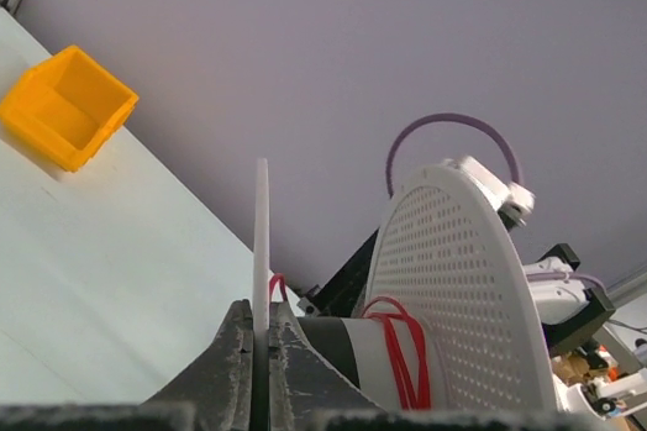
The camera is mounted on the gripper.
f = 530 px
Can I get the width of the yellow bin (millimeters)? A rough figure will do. I'd put it at 129 millimeters.
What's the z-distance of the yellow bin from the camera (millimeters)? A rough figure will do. The depth is 804 millimeters.
